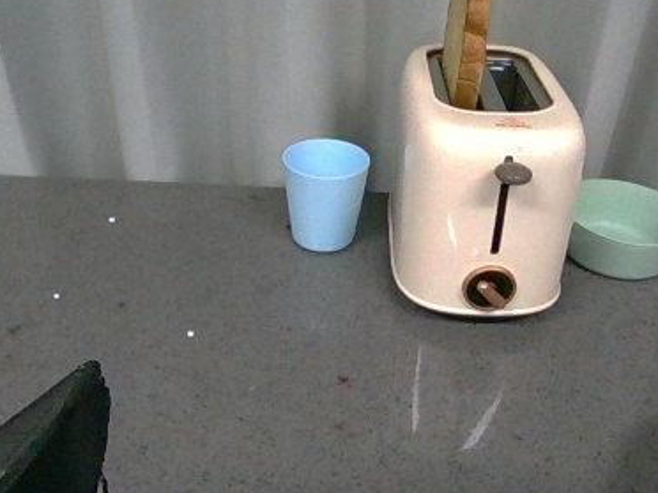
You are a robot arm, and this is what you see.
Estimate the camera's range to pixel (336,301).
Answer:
It's about 0.591 meters away.
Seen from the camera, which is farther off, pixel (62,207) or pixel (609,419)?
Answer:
Farther: pixel (62,207)
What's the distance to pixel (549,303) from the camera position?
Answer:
I'd estimate 0.560 meters.
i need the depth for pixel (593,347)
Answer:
Maybe 0.549 meters.
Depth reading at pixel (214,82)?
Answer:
0.719 meters, roughly.
